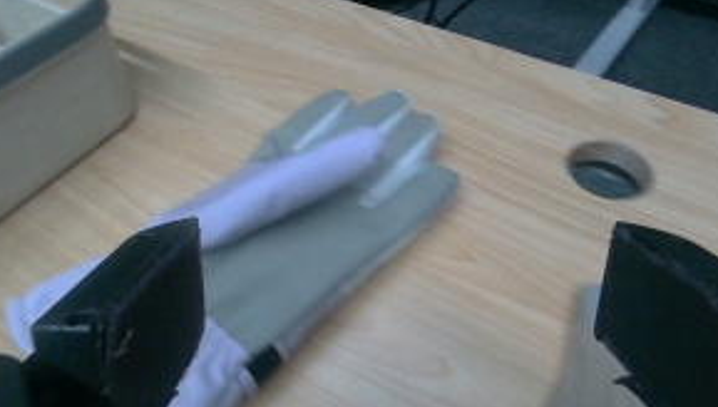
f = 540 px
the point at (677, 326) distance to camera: 3 inches
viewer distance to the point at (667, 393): 3 inches
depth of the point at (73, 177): 13 inches
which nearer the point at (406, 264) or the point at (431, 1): The point at (406, 264)
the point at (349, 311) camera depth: 11 inches
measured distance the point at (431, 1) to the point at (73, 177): 57 inches
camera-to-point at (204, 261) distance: 10 inches
